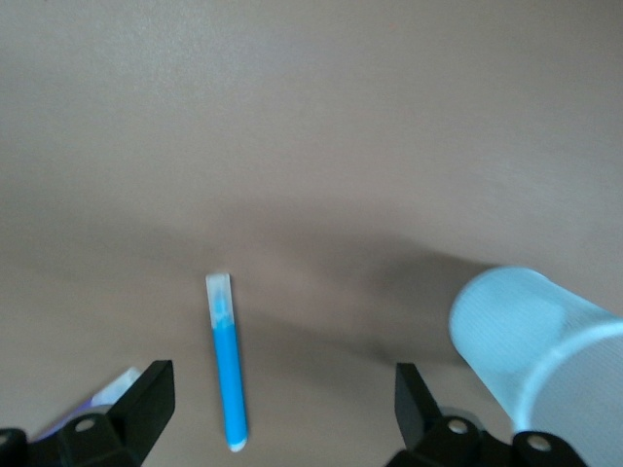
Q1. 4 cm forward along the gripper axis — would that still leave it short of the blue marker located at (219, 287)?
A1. Yes.

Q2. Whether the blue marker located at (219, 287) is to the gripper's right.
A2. No.

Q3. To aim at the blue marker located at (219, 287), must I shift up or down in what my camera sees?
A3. Needs to go up.

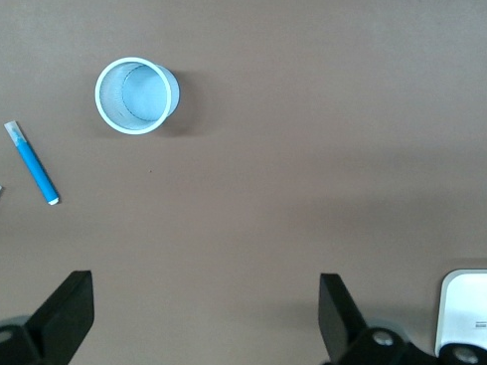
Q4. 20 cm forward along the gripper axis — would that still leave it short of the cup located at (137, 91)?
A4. Yes.

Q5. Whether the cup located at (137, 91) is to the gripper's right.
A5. No.

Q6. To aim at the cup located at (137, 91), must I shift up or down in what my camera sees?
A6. Needs to go up.

